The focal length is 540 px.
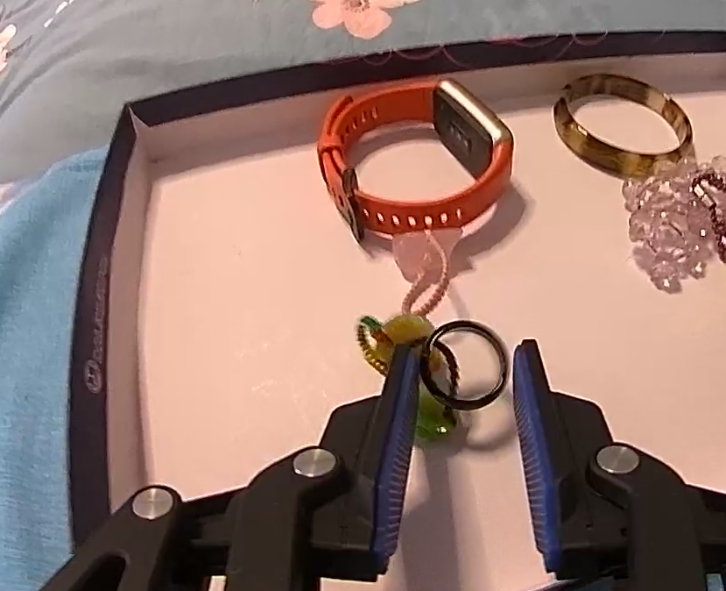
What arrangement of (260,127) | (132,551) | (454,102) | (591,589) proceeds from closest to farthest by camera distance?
(132,551) → (591,589) → (454,102) → (260,127)

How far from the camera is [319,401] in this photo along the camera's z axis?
149mm

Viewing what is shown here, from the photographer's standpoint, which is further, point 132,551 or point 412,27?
point 412,27

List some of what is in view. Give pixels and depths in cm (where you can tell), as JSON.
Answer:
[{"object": "dark ring", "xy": [471, 372]}, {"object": "orange watch", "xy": [414, 166], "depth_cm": 19.7}, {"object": "green charm", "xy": [392, 337]}, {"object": "flat white tray", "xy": [125, 288], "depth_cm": 16.5}, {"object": "brown bangle", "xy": [620, 131]}]

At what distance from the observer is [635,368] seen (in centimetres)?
14.4

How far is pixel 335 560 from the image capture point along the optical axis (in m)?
0.074

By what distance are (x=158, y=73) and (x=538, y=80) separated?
0.927ft

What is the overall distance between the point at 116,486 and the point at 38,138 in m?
0.315

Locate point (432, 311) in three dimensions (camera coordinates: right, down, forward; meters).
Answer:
(0.021, 0.005, 0.162)

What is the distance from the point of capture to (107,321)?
146 mm

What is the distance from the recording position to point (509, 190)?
18.7cm

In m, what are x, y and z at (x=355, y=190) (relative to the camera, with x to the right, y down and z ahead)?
(-0.003, -0.033, 0.168)

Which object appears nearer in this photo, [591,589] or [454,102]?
[591,589]

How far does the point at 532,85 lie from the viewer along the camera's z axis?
21.0 centimetres

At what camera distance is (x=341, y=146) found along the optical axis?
0.181 metres

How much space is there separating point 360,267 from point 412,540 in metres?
0.086

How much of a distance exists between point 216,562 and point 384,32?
0.383 m

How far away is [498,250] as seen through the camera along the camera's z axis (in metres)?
0.173
